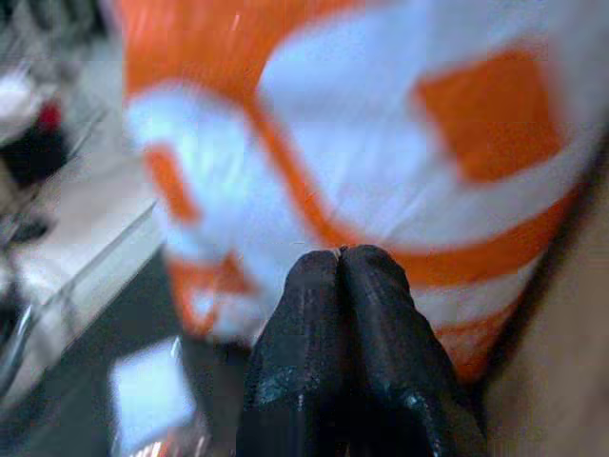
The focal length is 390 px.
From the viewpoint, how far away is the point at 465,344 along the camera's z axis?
255 mm

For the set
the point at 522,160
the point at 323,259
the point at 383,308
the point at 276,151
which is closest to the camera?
the point at 383,308

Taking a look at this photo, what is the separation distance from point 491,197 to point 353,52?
95 millimetres

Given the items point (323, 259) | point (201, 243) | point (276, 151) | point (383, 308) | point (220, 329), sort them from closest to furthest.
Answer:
1. point (383, 308)
2. point (323, 259)
3. point (276, 151)
4. point (201, 243)
5. point (220, 329)

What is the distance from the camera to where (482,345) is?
10.05 inches

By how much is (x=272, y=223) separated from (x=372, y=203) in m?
0.067

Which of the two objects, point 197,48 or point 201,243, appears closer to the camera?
point 197,48

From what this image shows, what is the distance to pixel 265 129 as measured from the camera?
0.206 meters

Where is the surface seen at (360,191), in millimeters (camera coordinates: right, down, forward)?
(29, -17, 202)

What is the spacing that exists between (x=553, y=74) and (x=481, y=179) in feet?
0.165

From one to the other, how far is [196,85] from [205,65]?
14 millimetres

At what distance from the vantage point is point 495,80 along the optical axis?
0.513ft

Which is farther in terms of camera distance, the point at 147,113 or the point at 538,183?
the point at 147,113

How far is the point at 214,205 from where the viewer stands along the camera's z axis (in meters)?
0.252

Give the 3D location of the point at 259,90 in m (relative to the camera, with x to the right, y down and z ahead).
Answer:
(-0.023, -0.067, 0.195)

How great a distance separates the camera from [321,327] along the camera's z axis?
62mm

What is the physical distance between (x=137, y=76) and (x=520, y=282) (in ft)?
0.850

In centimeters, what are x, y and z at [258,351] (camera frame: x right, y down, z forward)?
(-0.8, 2.1, 6.4)

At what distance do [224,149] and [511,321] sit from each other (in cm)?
22.0

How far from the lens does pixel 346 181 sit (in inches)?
7.95

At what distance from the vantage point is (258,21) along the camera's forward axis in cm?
17.5

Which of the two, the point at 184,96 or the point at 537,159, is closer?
the point at 537,159

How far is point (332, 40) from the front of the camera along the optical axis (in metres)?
0.165
